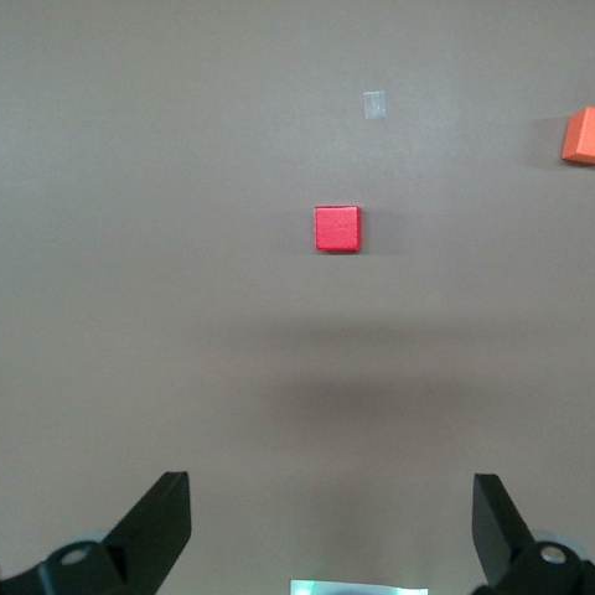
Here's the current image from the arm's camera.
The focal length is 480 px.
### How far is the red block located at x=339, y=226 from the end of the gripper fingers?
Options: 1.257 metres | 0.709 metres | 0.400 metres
0.400 metres

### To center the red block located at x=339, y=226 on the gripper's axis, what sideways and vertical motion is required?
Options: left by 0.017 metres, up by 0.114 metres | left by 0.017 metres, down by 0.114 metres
left by 0.017 metres, up by 0.114 metres

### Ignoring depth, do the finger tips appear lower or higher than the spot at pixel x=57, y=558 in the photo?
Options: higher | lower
higher

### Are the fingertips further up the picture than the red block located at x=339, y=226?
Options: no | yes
no

